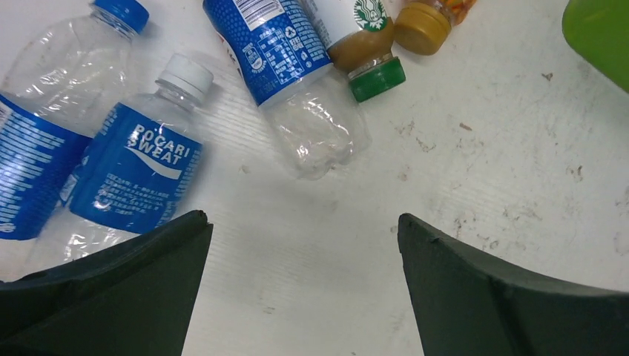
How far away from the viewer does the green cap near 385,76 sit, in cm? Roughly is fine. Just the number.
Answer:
22
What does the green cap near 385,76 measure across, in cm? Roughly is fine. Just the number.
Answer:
2
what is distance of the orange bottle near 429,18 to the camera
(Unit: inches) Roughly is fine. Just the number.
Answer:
9
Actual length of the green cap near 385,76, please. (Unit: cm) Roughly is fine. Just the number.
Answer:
4
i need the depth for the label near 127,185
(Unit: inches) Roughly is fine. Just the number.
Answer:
7
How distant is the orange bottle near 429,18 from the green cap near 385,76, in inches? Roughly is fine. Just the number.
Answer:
2
